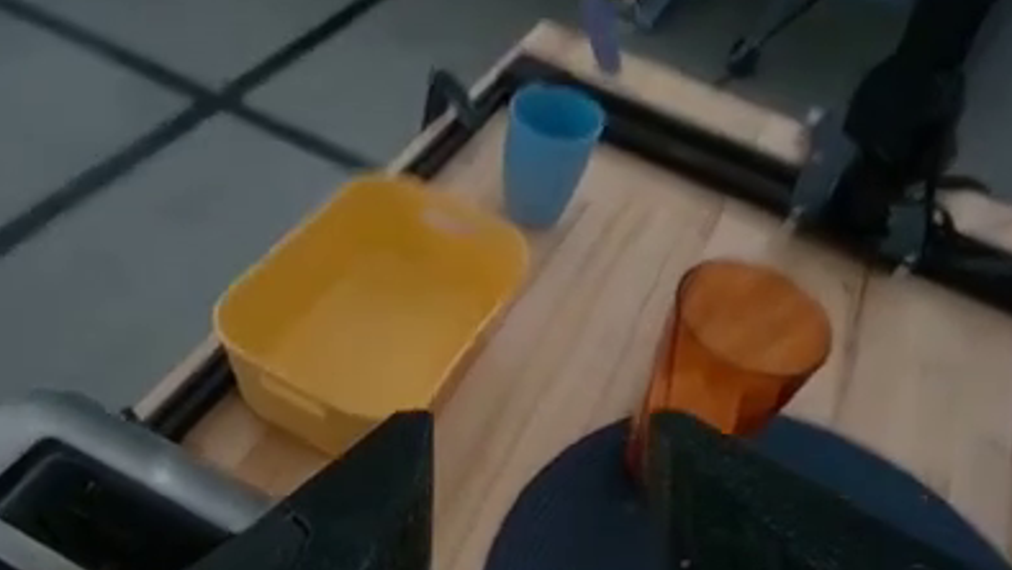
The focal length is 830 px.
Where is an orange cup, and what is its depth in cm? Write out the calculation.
Location: (746, 335)
Opposite edges: (658, 358), (787, 401)
Apparent span = √((787 - 658)² + (401 - 358)²) = 136 px
Real span ≈ 7.4 cm
Distance from the camera = focal length · real span / apparent span = 830 · 7.4 / 136 = 45.2 cm
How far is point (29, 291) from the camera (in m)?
1.70
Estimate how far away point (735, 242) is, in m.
0.77
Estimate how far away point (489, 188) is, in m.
0.77
